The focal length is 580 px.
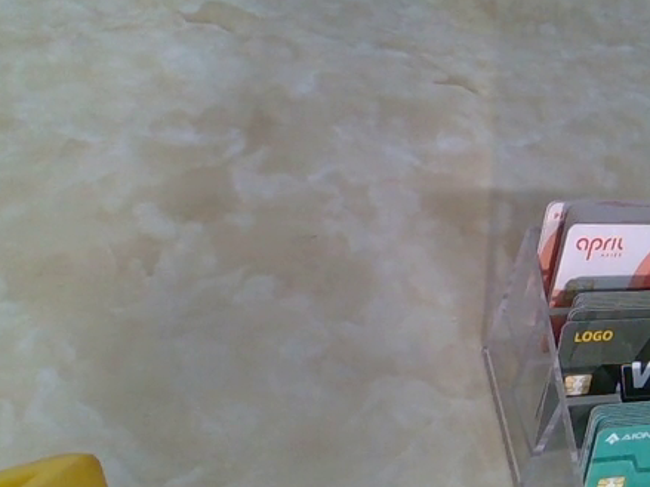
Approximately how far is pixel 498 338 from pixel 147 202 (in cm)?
17.7

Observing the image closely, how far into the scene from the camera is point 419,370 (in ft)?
0.827

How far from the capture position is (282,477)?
0.221m

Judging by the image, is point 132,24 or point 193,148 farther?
point 132,24

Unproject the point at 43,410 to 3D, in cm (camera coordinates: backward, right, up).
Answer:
(-22.8, -10.8, -6.4)

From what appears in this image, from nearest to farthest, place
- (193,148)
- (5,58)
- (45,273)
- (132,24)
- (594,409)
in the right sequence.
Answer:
(594,409) < (45,273) < (193,148) < (5,58) < (132,24)

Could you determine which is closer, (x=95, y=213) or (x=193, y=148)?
(x=95, y=213)

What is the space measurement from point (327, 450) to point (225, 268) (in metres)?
0.095

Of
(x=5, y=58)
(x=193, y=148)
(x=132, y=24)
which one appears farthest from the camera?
(x=132, y=24)

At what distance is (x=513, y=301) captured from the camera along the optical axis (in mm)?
236

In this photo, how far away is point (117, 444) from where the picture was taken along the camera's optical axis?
22.3cm

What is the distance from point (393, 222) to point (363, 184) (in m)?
0.028

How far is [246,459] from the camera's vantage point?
0.736 feet

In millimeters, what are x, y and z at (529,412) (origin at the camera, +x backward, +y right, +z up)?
(-219, 80, -66)

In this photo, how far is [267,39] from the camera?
0.370 metres

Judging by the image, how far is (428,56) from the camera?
0.378 meters

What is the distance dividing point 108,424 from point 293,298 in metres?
0.091

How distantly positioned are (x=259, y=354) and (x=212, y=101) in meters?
0.155

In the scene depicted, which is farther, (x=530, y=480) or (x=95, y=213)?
(x=95, y=213)

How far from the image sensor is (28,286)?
258 millimetres

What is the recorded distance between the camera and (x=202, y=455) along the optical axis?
0.224m

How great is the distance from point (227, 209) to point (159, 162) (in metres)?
0.045

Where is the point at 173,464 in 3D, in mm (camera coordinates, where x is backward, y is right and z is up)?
(-221, -57, -84)
